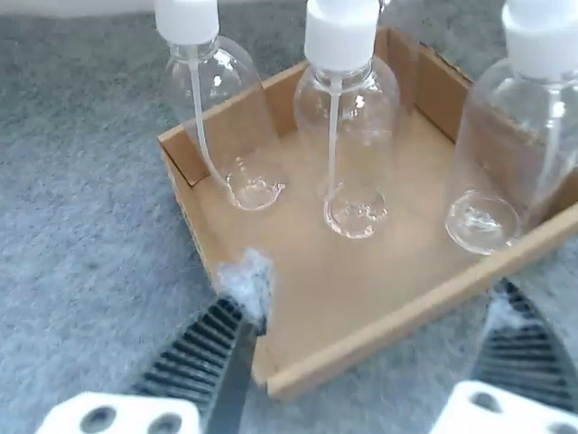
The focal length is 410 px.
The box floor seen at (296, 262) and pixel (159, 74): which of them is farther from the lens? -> Pixel (159, 74)
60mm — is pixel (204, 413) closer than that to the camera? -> No
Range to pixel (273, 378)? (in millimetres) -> ~149mm
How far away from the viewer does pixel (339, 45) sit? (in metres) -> ~0.123m
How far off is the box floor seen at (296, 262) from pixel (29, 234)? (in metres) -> ~0.181m
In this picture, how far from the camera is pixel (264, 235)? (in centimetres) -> ~22.5cm
